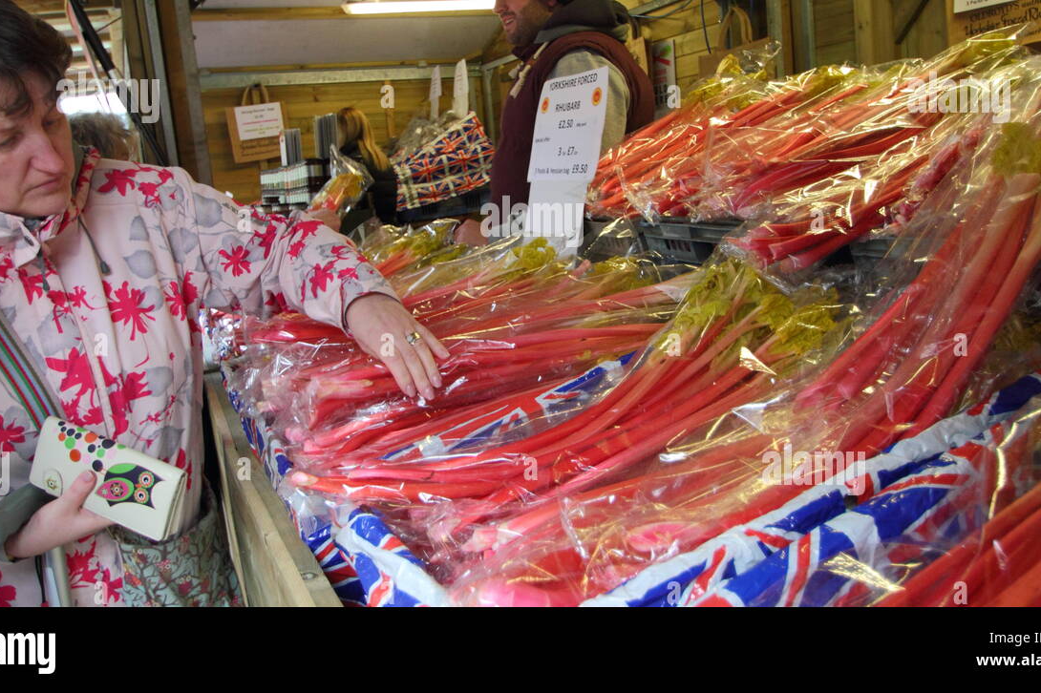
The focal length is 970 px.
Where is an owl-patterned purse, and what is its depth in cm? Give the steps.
Position in the image: (116, 480)
Edges: (38, 441), (179, 514)
Span in the image = sqrt((179 - 38)^2 + (514 - 441)^2) = 159 px
Actual span ≈ 17.2 cm
Depth = focal length * actual span / span in the image = 970 * 17.2 / 159 = 104.9 cm
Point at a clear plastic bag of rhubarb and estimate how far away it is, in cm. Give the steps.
Position in the image: (584, 422)
Edges: (383, 514), (838, 306)
Span in the image = sqrt((838 - 383)^2 + (514 - 306)^2) = 500 px
Actual span ≈ 54.9 cm
Depth = focal length * actual span / span in the image = 970 * 54.9 / 500 = 106.5 cm
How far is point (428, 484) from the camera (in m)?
1.02
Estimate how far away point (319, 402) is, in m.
1.15
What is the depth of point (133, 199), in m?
1.29
